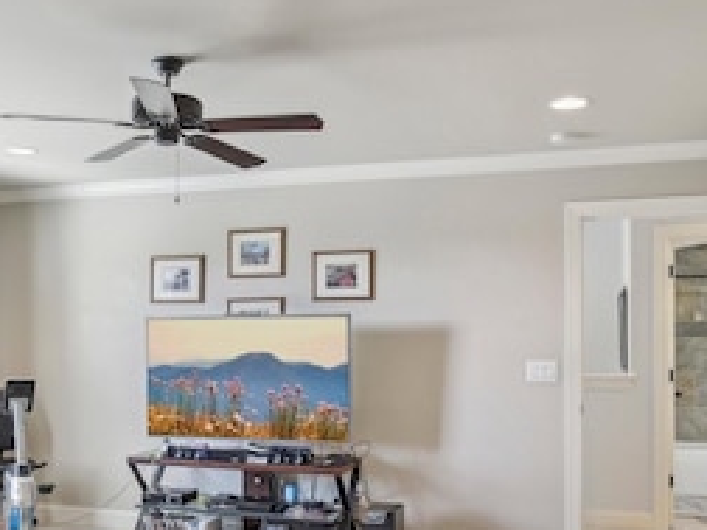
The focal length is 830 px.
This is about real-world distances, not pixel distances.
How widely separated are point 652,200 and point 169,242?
3011 mm

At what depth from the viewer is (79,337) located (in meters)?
5.74

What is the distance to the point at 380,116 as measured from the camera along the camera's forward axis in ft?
13.6

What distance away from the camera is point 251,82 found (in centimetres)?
360

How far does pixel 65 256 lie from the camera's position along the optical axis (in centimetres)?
582

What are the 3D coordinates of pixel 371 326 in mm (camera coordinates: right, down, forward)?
(94, 393, 5255)

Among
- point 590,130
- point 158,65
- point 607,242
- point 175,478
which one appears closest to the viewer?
point 158,65

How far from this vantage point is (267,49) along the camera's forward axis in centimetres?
319

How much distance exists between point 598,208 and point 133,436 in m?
3.32

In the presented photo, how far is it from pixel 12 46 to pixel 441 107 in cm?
195

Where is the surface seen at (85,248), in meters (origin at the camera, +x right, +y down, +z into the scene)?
(-1.92, -0.12, 5.78)

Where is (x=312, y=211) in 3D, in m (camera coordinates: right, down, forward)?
(-0.28, -0.34, 5.40)

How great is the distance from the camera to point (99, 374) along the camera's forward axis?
224 inches

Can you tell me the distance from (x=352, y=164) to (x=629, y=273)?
2267 millimetres

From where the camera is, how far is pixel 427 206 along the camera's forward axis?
17.1 feet

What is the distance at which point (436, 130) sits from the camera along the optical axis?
4468 mm

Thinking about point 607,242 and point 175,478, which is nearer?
point 175,478

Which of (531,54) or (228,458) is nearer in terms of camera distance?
(531,54)

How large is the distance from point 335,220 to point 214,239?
2.77 feet

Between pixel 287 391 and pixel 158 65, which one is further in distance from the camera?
pixel 287 391

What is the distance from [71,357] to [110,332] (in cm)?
37

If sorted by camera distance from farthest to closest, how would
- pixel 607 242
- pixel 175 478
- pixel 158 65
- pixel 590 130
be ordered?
1. pixel 607 242
2. pixel 175 478
3. pixel 590 130
4. pixel 158 65

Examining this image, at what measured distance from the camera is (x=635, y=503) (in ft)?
19.3
